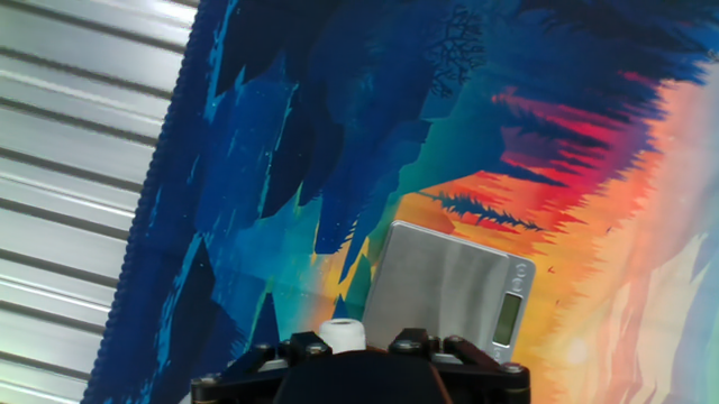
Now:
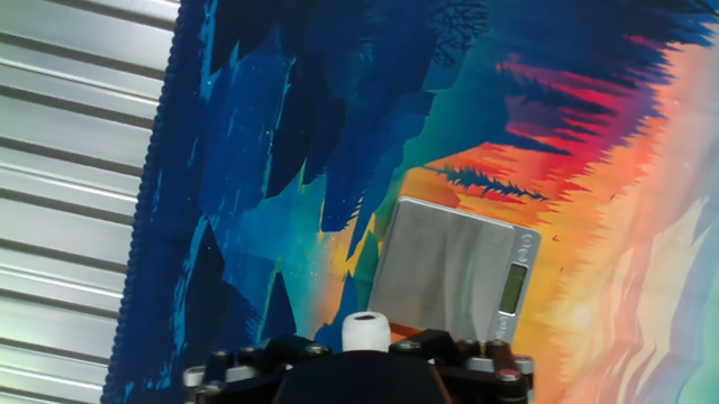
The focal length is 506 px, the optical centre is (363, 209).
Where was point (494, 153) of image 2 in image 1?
[489, 181]
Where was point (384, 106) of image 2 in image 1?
[382, 132]
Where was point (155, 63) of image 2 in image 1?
[164, 85]
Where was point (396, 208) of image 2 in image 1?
[389, 232]
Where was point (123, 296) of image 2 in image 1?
[110, 310]
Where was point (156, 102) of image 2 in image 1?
[162, 121]
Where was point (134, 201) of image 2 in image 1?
[130, 216]
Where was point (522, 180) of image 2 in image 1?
[517, 209]
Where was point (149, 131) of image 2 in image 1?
[153, 149]
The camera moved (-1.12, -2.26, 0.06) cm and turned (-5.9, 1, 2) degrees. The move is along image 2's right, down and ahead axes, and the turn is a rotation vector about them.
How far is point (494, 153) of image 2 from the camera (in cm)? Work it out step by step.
Match in image 1: (489, 181)
Lens distortion: small
Corrected for the turn = (489, 181) rotated by (5.9, -1, -2) degrees = (479, 124)
Shift in y = 124 - 153 = -29 px
Pixels from centre = 124 - 209 = -85 px
Depth = (focal length × move down - pixels from centre × move ahead) / shift = (506 × (-2.26) - (-85) × 0.06) / (-29) = (-1143.56 - (-5.1)) / (-29) = -1138.46 / (-29) = 39.3 cm
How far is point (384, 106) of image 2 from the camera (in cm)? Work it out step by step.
Match in image 1: (382, 132)
Lens distortion: small
Corrected for the turn = (382, 132) rotated by (5.9, -1, -2) degrees = (370, 77)
Shift in y = 77 - 106 = -29 px
Pixels from centre = 77 - 209 = -132 px
Depth = (focal length × move down - pixels from centre × move ahead) / shift = (506 × (-2.26) - (-132) × 0.06) / (-29) = (-1143.56 - (-7.92)) / (-29) = -1135.64 / (-29) = 39.2 cm
